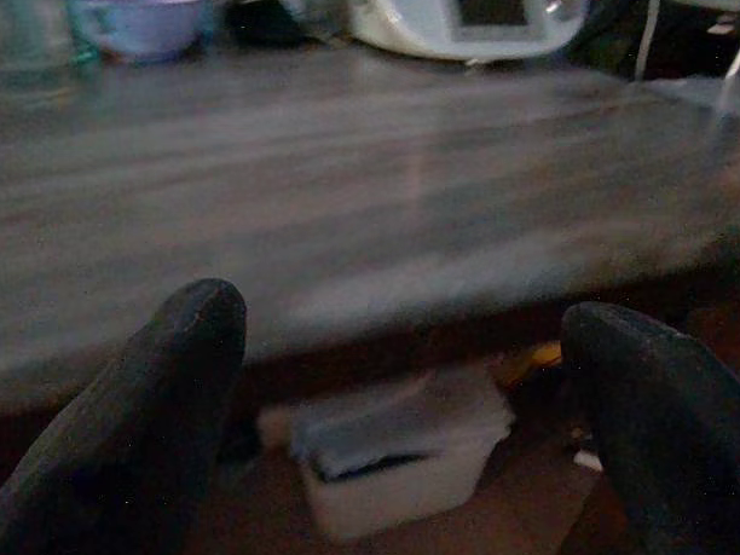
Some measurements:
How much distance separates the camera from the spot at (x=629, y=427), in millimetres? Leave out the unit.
78
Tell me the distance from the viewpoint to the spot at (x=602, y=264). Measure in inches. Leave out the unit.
9.0
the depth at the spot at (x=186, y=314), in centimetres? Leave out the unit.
8.0
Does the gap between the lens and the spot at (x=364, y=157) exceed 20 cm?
Yes
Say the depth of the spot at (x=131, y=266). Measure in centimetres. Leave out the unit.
20.5
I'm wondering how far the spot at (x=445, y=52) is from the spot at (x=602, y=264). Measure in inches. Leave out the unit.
15.6
